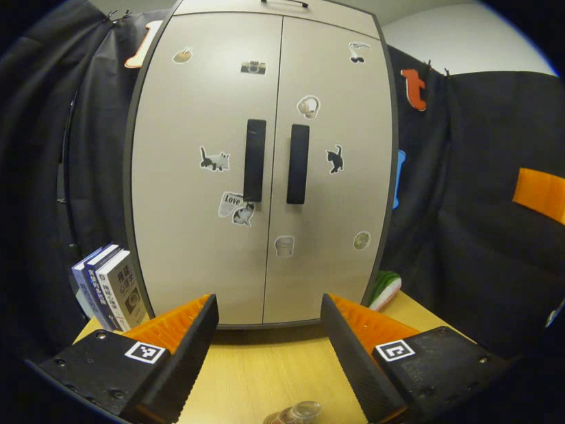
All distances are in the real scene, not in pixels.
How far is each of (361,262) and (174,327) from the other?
43.1 cm

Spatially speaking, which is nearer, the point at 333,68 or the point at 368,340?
the point at 368,340

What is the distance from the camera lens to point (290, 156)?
357 mm

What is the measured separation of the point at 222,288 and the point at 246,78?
0.444 metres

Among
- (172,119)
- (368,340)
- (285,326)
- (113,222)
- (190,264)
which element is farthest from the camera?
(113,222)

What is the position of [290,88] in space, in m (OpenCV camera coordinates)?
(0.017, -0.245, 0.327)

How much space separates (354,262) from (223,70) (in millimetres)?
502

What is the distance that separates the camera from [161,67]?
10.35 inches

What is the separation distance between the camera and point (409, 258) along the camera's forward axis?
100.5 centimetres

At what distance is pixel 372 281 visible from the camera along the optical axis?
481 mm

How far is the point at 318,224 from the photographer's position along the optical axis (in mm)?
403

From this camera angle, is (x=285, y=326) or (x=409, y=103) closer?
(x=285, y=326)

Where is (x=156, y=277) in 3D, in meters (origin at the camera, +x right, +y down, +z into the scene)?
(-0.242, 0.147, 0.358)

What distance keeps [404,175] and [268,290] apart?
82.2 centimetres

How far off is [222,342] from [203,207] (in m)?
0.446

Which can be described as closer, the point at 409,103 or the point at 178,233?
the point at 178,233

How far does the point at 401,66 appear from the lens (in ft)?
2.291

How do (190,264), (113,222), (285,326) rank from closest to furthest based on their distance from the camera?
(190,264) → (285,326) → (113,222)

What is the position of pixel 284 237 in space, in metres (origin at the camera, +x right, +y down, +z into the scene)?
(0.004, 0.052, 0.394)

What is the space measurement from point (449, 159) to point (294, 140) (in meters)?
1.006

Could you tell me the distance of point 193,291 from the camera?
0.383 metres

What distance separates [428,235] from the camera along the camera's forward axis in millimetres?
979

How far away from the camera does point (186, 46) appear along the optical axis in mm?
261
